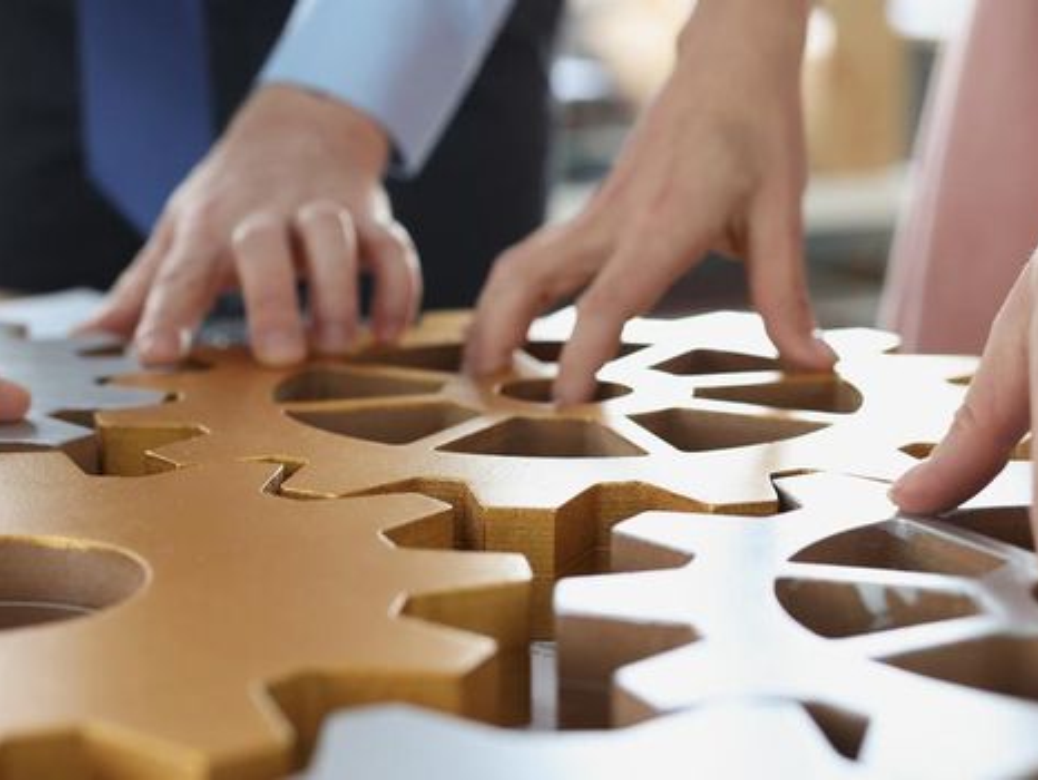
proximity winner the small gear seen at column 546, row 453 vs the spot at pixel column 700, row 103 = small gear seen at column 546, row 453
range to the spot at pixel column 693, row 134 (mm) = 987
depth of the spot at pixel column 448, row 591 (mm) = 614
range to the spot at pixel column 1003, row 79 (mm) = 1143
